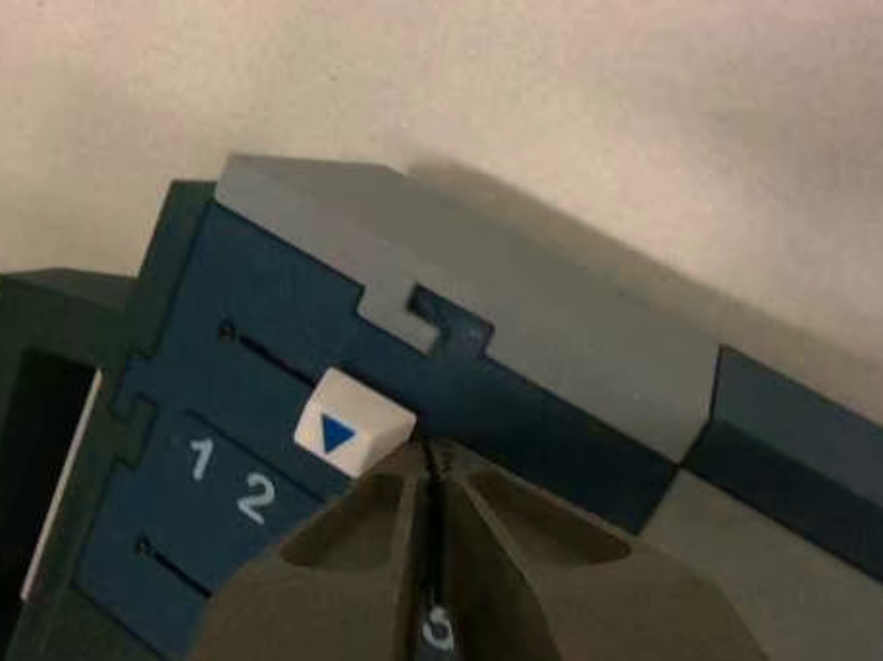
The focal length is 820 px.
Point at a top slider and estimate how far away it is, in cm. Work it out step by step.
Pixel: (355, 421)
Endpoints: (331, 464), (375, 391)
Apparent span = √((375 - 331)² + (464 - 391)²) = 85 px
Physical span ≈ 1.5 cm
Depth = focal length × physical span / apparent span = 820 × 1.5 / 85 = 14.5 cm
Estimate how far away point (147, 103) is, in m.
0.27
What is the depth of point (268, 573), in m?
0.09
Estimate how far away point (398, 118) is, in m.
0.24
